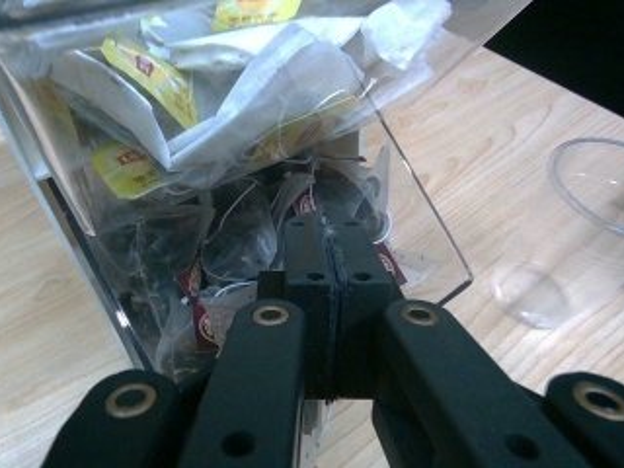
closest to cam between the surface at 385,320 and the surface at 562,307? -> The surface at 385,320
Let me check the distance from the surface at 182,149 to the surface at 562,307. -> ~22.6 cm
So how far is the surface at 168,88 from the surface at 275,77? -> ~2.3 cm
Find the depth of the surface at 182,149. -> ~9.1 cm
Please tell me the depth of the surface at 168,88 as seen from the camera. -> ~8.7 cm
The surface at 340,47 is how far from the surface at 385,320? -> ~6.3 cm
